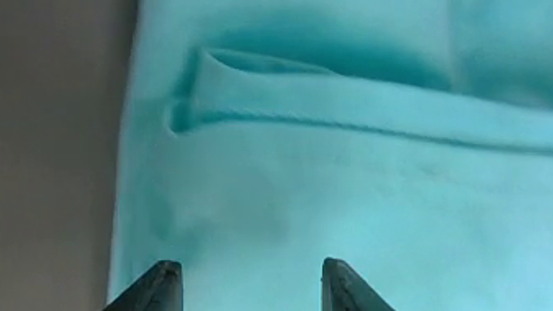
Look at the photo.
How far apart are the jaw tips and the cloth at 436,25? Roughly is fine. Tell me briefly. -> I estimate 76 millimetres.
